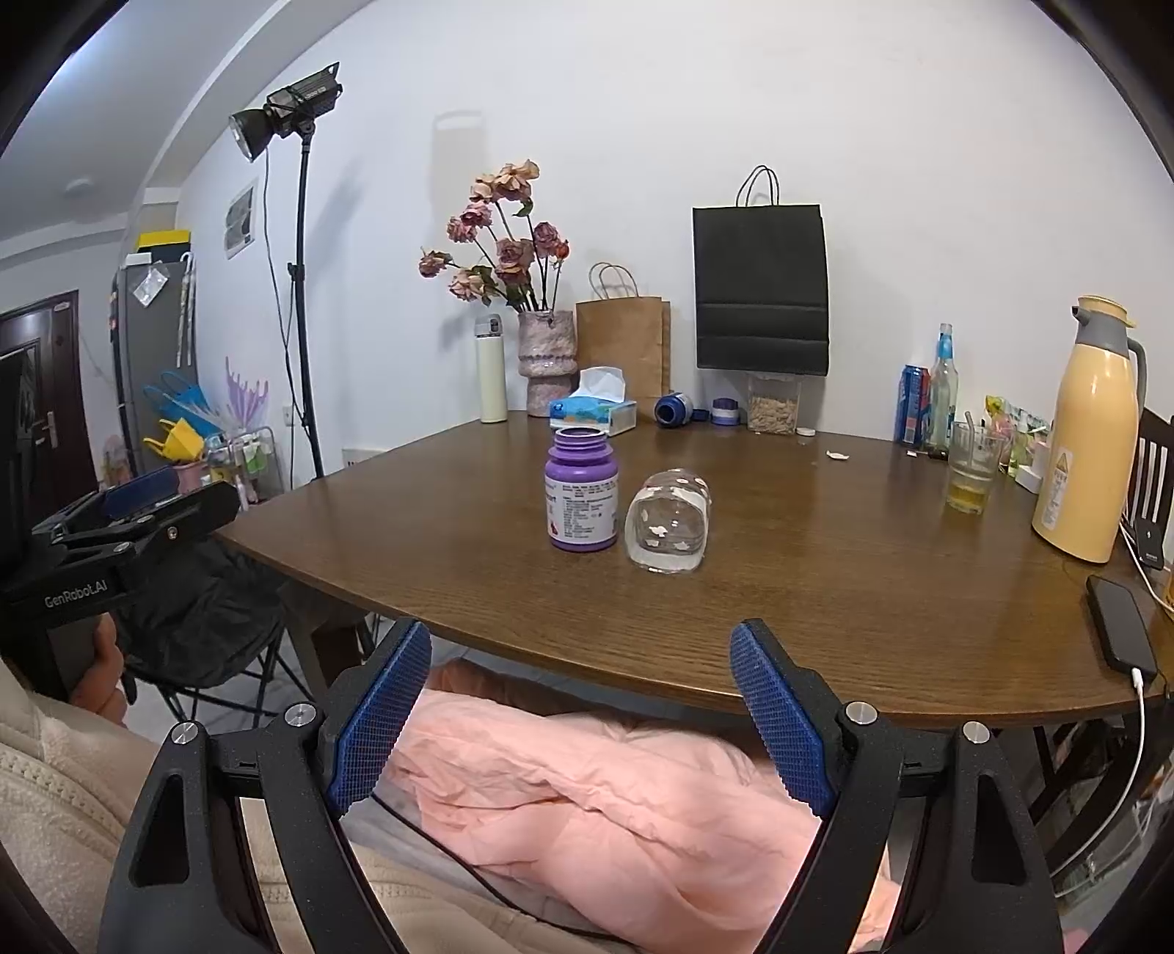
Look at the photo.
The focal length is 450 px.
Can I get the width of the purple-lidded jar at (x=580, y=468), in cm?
Around 6.1 cm across.
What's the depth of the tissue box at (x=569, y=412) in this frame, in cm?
It's roughly 82.7 cm from the lens.
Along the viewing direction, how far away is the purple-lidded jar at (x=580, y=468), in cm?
I'd estimate 37.0 cm.
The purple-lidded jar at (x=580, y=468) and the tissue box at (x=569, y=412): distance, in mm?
approx 478 mm
